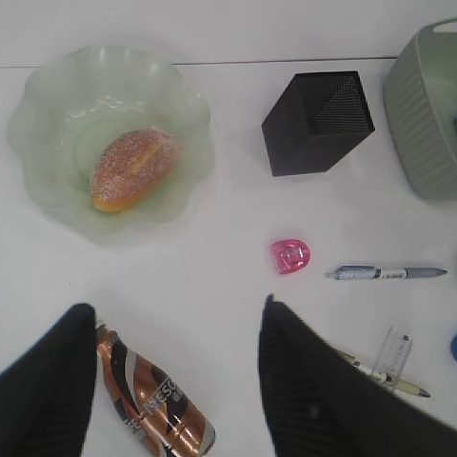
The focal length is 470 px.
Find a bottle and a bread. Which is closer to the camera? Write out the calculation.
Bottle: pixel (151, 405), depth ≈ 41.5 cm
Bread: pixel (136, 162), depth ≈ 47.9 cm
Depths: 41.5 < 47.9
Answer: bottle
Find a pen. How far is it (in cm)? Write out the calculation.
Position in the image: (347, 271)
Endpoints: (329, 272), (446, 272)
Apparent size = 446 - 329 = 117 px
True size ≈ 13.9 cm
Depth = focal length × true size / apparent size = 470 × 13.9 / 117 = 55.8 cm
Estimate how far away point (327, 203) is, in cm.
56.4
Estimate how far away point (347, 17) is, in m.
0.656
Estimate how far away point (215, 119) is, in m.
0.578
